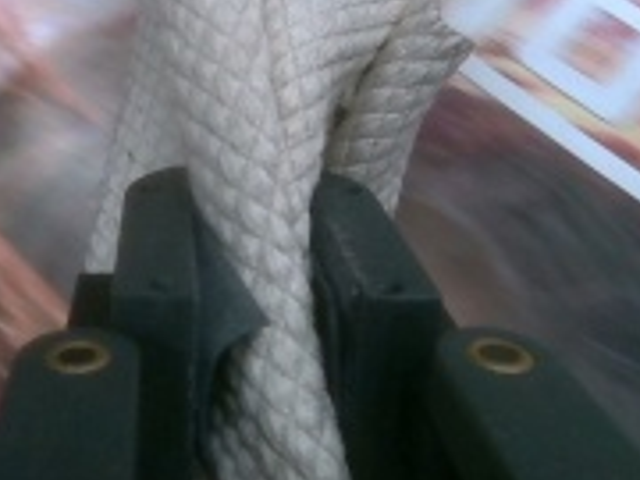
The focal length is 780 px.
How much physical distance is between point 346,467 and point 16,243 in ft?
0.205

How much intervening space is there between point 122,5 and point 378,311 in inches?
3.32

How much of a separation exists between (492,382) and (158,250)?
0.032 metres

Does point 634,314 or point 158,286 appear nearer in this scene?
point 158,286

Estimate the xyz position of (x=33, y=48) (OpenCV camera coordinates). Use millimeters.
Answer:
(-49, -33, 124)

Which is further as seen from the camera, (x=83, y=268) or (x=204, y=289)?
(x=83, y=268)

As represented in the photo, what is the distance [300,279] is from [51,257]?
0.048 meters

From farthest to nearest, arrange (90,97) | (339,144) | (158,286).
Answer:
(90,97) → (339,144) → (158,286)

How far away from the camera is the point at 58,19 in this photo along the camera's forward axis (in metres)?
0.127

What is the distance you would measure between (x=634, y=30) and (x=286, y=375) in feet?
0.329

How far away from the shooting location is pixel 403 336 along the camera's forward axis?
0.073m

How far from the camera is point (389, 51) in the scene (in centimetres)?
10.0

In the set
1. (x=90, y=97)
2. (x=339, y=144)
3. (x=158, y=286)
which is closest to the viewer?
(x=158, y=286)

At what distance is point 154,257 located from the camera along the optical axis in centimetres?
7.4

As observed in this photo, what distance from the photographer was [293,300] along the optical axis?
8.0cm

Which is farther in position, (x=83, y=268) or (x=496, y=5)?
(x=496, y=5)

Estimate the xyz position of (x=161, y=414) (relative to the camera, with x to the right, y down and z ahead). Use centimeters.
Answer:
(-1.5, 1.6, 7.1)

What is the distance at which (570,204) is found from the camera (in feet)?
0.421

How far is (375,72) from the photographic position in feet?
0.327

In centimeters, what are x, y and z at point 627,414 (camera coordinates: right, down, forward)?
(4.1, 2.3, 11.7)

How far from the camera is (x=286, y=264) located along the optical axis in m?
0.081

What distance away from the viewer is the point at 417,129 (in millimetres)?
125

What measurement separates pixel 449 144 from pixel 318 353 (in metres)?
0.060
